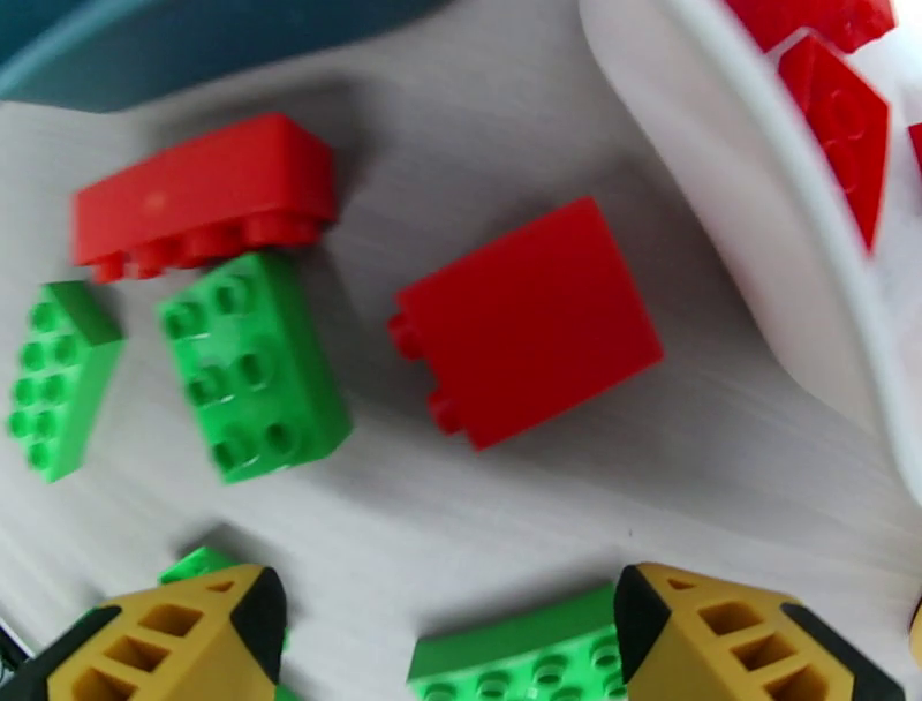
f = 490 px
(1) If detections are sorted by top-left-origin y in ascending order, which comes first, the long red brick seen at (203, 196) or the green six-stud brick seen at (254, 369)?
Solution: The long red brick
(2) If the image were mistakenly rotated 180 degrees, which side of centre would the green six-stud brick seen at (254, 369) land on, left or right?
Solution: Right
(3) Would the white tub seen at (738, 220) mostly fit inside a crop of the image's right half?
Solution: Yes
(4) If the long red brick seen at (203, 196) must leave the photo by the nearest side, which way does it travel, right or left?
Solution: Left
